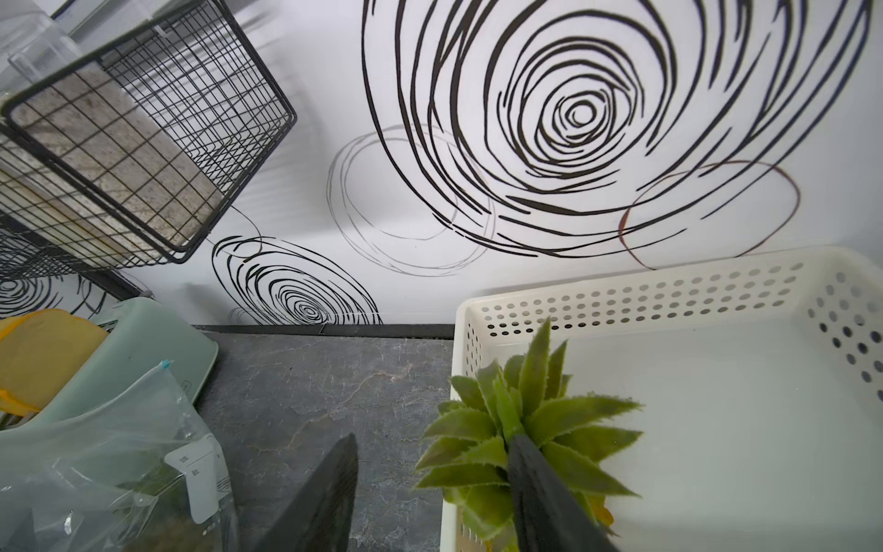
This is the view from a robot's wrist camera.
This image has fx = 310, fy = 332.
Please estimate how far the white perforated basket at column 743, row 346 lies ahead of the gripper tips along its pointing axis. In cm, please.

17.9 cm along the approach axis.

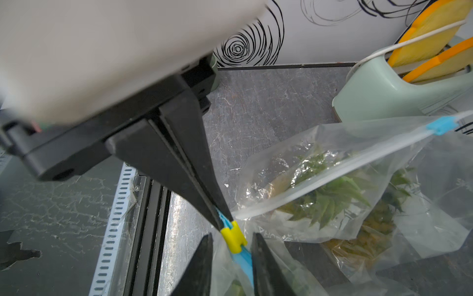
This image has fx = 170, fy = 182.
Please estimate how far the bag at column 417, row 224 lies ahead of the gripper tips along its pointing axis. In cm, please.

11.9 cm along the approach axis.

